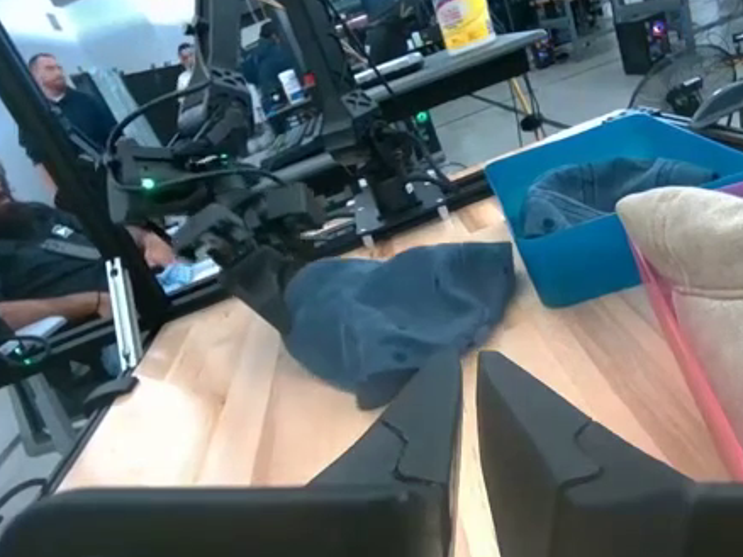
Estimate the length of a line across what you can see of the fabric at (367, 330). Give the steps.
Real size ≈ 19.7 cm
Edges: (285, 341), (501, 314)
Size in pixels = √((501 - 285)² + (341 - 314)²) = 218 px
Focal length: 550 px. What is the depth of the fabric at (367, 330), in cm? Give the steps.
Distance from the camera = focal length × real size / size in pixels = 550 × 19.7 / 218 = 49.7 cm
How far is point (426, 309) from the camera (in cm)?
49.0
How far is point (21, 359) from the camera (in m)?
0.768
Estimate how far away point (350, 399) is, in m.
0.439
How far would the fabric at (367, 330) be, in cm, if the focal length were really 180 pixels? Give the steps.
Distance from the camera = focal length × real size / size in pixels = 180 × 19.7 / 218 = 16.3 cm
